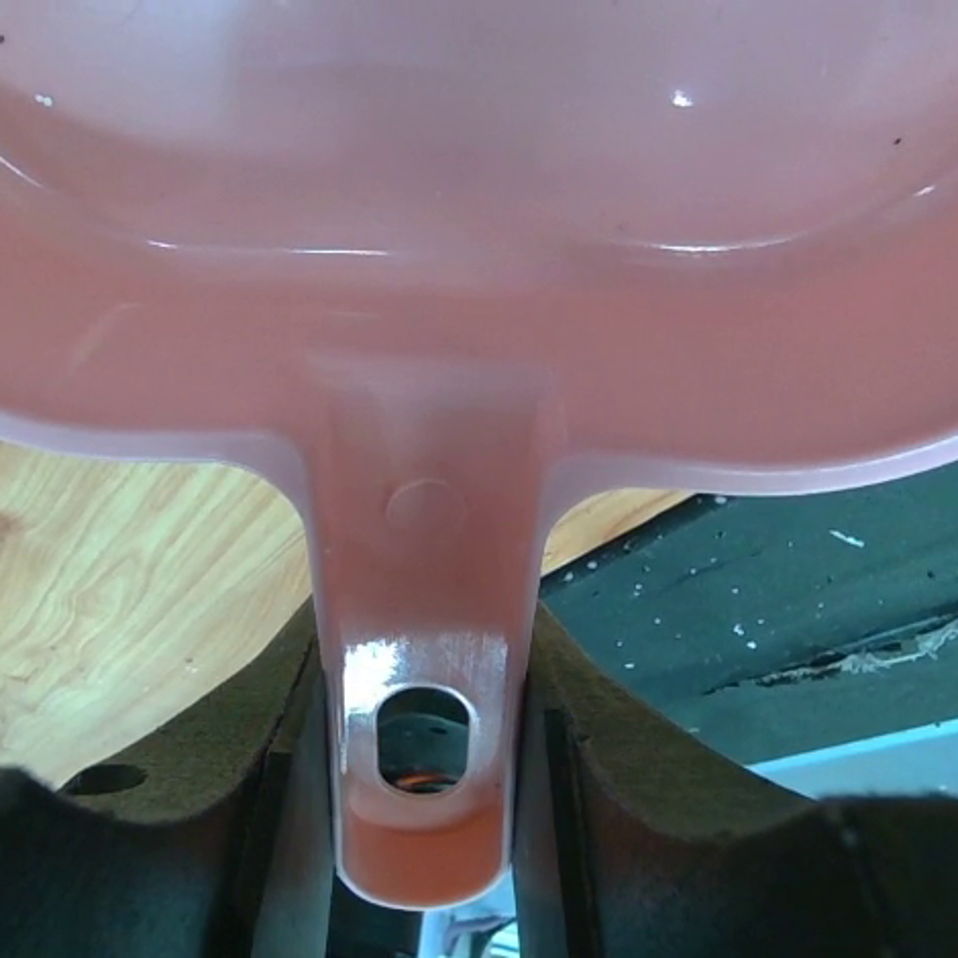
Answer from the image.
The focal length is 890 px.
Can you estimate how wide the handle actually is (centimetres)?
2.5
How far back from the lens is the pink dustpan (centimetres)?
11.8
